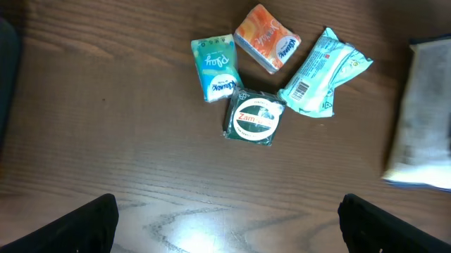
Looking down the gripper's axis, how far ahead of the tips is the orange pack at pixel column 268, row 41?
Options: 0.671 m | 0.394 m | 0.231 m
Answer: 0.231 m
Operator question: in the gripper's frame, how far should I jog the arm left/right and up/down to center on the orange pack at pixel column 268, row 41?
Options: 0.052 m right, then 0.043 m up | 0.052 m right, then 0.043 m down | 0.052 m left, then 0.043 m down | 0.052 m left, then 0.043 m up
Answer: 0.052 m right, then 0.043 m up
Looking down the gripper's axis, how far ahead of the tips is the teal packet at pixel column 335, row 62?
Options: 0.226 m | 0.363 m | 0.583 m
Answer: 0.226 m
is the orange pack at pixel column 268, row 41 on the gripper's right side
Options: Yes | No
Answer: Yes
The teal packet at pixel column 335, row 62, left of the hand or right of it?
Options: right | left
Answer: right
